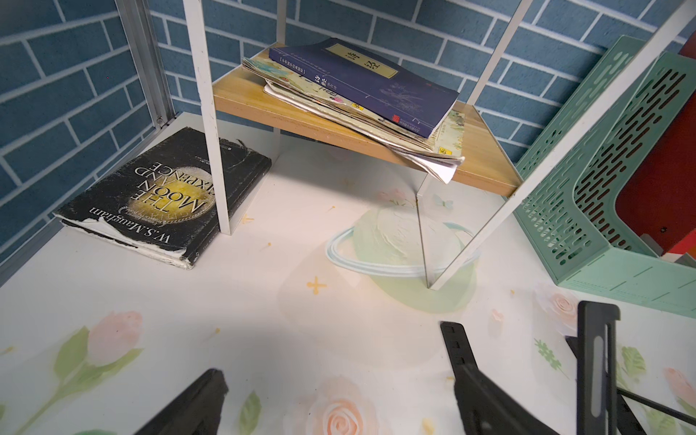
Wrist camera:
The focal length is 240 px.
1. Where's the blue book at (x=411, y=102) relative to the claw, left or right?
right
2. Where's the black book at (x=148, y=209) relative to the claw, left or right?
left
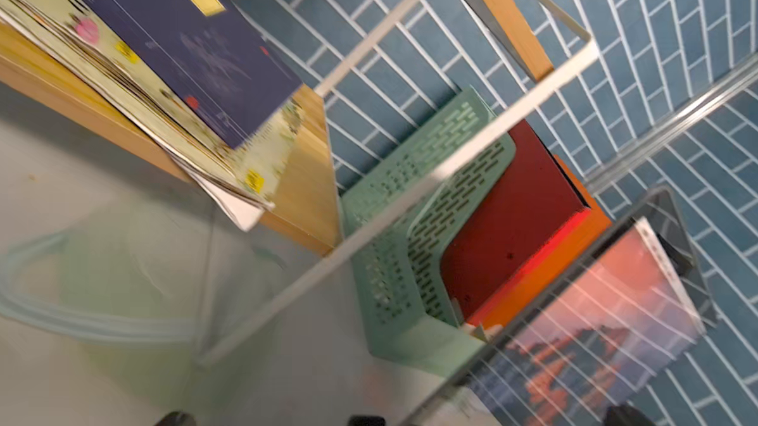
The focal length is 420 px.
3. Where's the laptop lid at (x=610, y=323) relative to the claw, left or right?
right
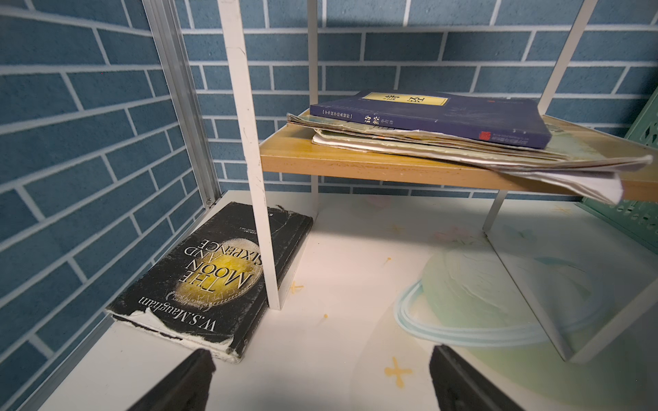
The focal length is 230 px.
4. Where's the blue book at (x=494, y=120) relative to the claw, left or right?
right
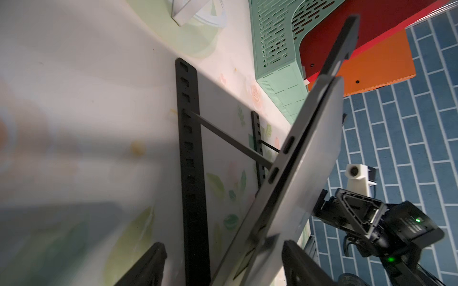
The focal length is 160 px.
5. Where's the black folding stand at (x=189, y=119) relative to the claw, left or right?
left
